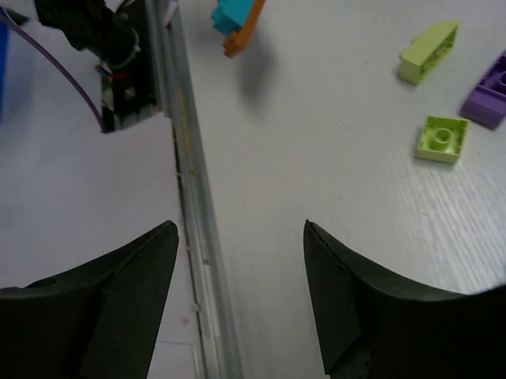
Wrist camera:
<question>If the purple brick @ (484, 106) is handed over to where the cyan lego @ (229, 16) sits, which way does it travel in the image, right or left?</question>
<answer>left</answer>
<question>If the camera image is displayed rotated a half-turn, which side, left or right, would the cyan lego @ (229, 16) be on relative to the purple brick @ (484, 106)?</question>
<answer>right</answer>
